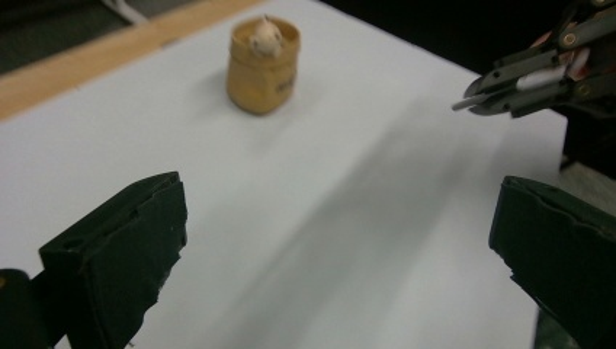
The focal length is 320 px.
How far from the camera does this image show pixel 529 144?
407 mm

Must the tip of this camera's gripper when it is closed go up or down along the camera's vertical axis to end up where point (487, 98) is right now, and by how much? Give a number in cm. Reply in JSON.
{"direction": "up", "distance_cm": 4.8}

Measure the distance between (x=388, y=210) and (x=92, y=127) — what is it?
1.021 feet

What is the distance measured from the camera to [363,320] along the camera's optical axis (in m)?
0.24

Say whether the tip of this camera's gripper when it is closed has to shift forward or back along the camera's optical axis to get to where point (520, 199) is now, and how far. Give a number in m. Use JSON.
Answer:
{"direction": "back", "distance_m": 0.036}

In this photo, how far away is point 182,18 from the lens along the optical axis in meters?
0.51

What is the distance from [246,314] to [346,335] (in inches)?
3.00

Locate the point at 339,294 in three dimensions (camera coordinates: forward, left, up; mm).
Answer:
(252, -25, -96)

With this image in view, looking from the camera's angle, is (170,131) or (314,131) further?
(314,131)

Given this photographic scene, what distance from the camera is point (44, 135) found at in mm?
305

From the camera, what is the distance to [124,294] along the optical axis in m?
0.06

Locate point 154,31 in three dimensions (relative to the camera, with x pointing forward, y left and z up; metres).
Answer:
(0.475, 0.233, 0.218)

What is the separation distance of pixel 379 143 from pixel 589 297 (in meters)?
0.31

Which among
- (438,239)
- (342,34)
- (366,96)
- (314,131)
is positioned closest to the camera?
(438,239)

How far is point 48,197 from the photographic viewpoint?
266 mm

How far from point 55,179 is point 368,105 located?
34.0cm

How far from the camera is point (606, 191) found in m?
1.28

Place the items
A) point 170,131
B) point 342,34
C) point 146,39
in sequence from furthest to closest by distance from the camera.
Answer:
point 342,34 → point 146,39 → point 170,131

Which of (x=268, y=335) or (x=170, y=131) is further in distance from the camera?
(x=170, y=131)

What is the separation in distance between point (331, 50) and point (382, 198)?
264 mm

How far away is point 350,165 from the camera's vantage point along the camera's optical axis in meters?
0.34

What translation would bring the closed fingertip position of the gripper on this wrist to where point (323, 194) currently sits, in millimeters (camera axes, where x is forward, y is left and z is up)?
(196, -5, -11)

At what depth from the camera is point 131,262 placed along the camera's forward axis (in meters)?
0.06

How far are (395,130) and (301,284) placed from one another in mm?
224

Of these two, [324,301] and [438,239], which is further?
[438,239]

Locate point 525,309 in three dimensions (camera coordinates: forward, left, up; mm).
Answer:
(268, -186, -115)

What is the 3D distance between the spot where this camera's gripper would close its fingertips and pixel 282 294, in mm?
160
